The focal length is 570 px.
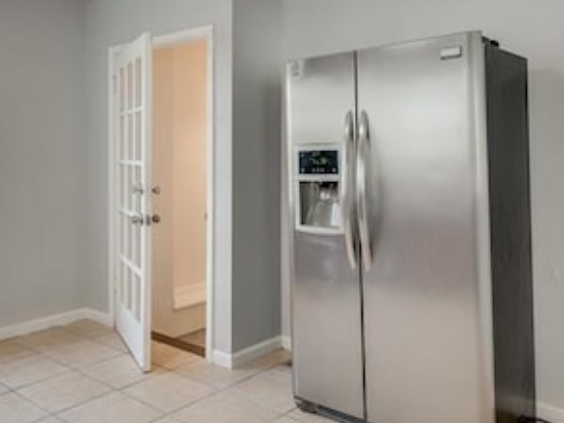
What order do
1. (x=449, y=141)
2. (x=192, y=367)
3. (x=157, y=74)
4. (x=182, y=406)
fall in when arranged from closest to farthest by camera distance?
(x=449, y=141), (x=182, y=406), (x=192, y=367), (x=157, y=74)

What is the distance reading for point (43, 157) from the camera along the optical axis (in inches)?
156

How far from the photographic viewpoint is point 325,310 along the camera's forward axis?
9.62 feet

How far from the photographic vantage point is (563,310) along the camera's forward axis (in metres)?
3.04

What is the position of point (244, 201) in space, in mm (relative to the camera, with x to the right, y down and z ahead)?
(-251, -69, 3527)

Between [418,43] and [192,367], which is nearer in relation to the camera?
[418,43]

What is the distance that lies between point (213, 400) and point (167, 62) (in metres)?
2.52

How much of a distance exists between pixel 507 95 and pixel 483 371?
3.87ft

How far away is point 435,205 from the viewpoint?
2.57 m

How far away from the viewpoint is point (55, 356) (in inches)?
140

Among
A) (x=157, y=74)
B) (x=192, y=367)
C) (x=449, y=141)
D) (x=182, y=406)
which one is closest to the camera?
(x=449, y=141)

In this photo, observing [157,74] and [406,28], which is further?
[157,74]

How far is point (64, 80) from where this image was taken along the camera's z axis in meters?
4.05

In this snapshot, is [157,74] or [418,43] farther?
[157,74]

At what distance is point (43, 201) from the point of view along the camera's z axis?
4.01 meters

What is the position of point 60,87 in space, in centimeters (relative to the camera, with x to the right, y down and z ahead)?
(-169, -94, 403)

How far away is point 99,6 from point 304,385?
305 cm

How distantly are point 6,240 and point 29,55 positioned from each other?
1357 mm

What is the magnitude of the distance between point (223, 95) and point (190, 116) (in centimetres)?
129

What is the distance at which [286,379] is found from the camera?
3.45 meters

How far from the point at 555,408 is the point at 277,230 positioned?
5.52 ft

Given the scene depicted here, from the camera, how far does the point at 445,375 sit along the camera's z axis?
2.63 metres

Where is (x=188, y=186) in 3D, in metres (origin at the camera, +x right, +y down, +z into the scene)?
(-0.80, -0.22, 4.70)
